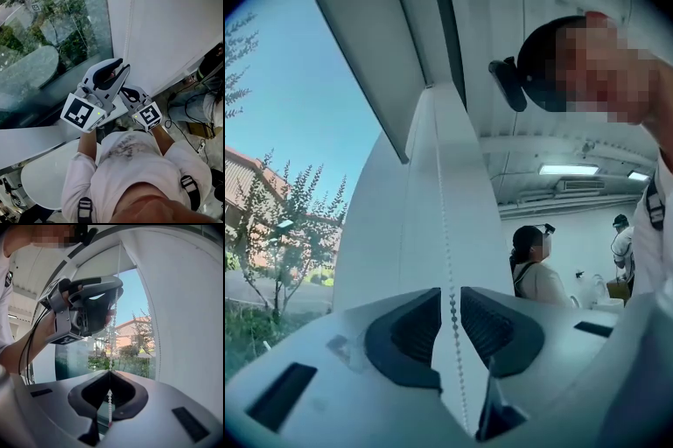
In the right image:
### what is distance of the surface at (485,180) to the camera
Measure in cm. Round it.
26 centimetres

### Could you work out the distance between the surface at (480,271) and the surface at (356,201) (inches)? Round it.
13 inches

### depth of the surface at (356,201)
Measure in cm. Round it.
30 centimetres

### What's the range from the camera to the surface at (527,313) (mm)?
53 millimetres

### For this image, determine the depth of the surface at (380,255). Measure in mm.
237 millimetres

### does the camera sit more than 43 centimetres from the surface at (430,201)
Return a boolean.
false

